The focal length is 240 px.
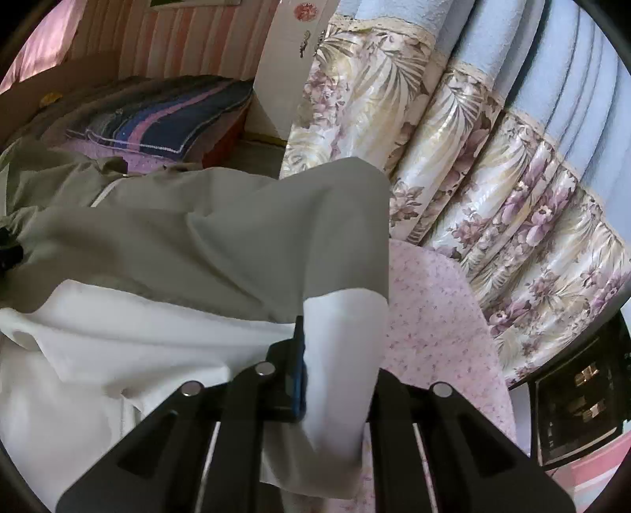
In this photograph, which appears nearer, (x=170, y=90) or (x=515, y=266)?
(x=515, y=266)

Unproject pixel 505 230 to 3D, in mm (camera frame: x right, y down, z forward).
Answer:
(299, -45, 296)

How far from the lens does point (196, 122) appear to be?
0.93 m

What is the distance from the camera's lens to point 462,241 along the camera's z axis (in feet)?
1.05

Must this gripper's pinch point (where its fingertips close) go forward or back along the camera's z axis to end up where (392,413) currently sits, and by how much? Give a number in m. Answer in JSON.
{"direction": "back", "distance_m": 0.071}

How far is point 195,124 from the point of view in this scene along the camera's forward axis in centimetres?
91.7

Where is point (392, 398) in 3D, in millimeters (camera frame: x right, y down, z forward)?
(24, 44, 65)

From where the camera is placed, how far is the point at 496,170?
239 mm

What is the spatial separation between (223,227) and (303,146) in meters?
0.21

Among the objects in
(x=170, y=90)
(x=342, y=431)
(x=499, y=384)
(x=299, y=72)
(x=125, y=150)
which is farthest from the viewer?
(x=299, y=72)

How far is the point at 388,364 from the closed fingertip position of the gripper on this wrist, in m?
0.09

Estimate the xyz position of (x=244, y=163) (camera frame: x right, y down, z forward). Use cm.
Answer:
(-57.3, -75.9, 177.9)

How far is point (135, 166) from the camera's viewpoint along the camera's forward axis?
0.86 meters

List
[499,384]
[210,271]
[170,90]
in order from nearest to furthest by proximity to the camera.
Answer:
1. [210,271]
2. [499,384]
3. [170,90]

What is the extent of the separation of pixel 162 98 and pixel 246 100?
2.191ft

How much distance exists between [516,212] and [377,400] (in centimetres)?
35.8

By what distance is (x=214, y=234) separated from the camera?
0.15 metres

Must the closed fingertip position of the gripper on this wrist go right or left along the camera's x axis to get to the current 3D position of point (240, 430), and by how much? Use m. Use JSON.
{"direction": "left", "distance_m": 0.021}

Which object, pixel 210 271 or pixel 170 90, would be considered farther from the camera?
pixel 170 90

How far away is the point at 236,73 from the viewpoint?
6.782 ft

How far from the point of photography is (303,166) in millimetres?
320

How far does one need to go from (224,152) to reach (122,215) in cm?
164.7

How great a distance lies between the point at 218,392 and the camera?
0.220 ft

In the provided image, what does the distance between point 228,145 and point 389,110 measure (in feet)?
5.68

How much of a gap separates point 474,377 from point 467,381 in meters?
0.01

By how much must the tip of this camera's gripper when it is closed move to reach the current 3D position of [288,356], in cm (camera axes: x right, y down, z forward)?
(-1.1, -0.1, -4.6)

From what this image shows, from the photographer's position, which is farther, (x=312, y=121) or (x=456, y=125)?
(x=312, y=121)
